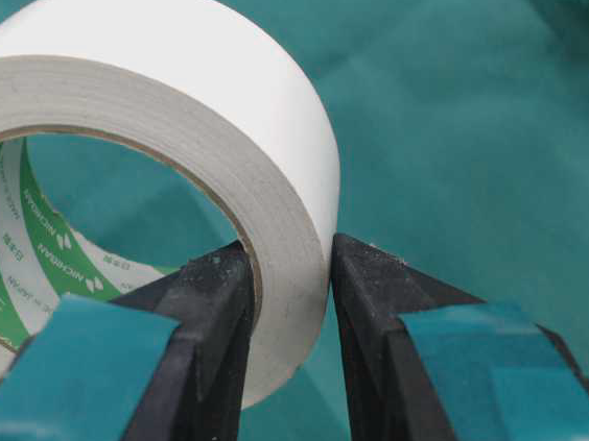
> Going by depth from the camera, is the spot at (110, 181) the nearer one relative to the spot at (190, 54)? (Y/N)
N.
> Going by depth from the camera, is the spot at (87, 407) the nearer one relative to the spot at (261, 274)? (Y/N)
Y.
> Going by depth from the camera, is the spot at (292, 295) the nearer one relative to the spot at (193, 160)? (Y/N)
N.
